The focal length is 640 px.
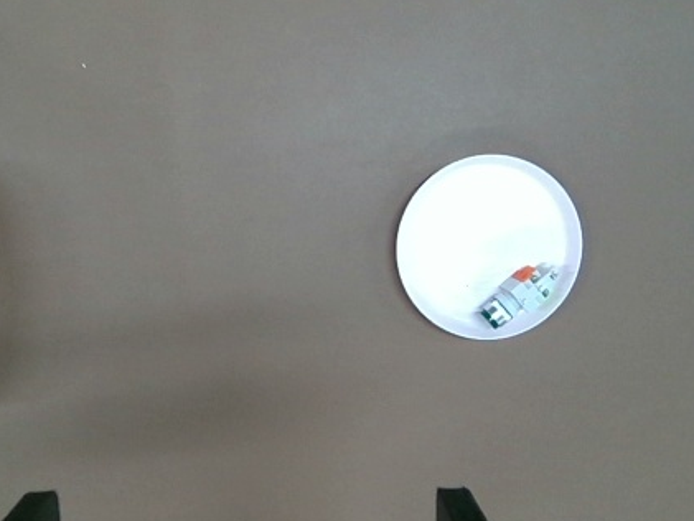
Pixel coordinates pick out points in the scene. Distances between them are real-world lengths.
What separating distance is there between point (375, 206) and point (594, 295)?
244mm

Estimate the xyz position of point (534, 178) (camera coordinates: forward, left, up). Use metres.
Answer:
(0.652, -0.185, 0.081)

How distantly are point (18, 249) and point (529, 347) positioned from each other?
21.22 inches

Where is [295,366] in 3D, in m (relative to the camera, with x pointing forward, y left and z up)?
(0.663, 0.054, -0.111)

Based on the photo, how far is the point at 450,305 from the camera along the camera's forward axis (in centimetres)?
66.3

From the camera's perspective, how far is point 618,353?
685 millimetres

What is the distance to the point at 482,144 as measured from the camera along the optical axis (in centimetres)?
65.4

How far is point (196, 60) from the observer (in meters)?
0.626

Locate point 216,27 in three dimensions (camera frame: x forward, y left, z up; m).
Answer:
(0.624, 0.129, 0.231)

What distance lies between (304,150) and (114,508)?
17.05 inches

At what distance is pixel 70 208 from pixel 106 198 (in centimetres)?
3.9

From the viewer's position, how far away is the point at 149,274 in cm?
64.3

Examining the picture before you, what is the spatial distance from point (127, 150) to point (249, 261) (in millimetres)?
166

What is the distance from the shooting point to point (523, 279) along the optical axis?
64.3cm

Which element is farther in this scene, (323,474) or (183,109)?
(323,474)

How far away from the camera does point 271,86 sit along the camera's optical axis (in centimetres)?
63.4

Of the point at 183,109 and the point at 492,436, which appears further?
the point at 492,436

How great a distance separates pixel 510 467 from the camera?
690 mm

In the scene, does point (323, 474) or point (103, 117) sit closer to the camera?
point (103, 117)

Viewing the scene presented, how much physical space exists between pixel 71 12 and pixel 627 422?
709 mm

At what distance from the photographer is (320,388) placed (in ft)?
2.190
